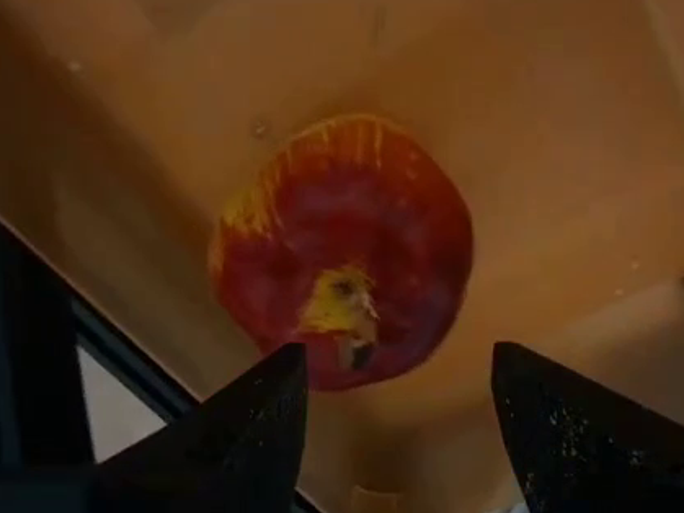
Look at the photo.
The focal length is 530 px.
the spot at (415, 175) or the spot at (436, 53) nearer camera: The spot at (415, 175)
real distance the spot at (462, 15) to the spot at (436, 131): 3.9cm
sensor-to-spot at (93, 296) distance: 16.7cm
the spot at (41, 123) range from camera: 18.0cm
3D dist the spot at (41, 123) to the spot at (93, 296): 6.3cm
